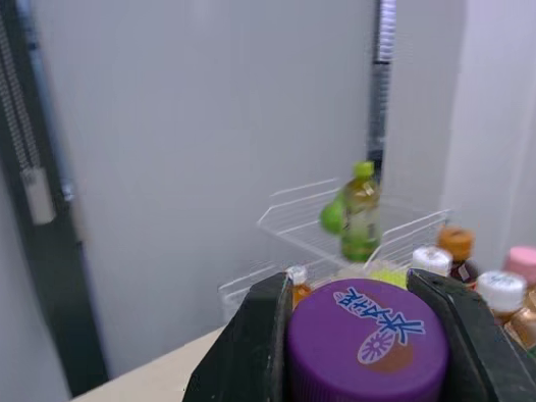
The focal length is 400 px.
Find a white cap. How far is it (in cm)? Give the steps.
Pixel: (433, 259)
Edges: (413, 254), (451, 264)
Size in the image = √((451 − 413)² + (264 − 254)²) = 39 px
Real size ≈ 3.1 cm
Distance = focal length × real size / size in the image = 400 × 3.1 / 39 = 31.8 cm
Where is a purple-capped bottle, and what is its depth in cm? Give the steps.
Pixel: (368, 348)
Edges: (289, 384), (441, 384)
Size in the image = 441 − 289 = 152 px
Real size ≈ 2.7 cm
Distance = focal length × real size / size in the image = 400 × 2.7 / 152 = 7.1 cm
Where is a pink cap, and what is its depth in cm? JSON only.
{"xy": [526, 261], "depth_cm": 30.4}
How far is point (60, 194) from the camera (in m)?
0.571
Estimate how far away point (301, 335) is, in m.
0.075
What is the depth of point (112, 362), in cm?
71.7
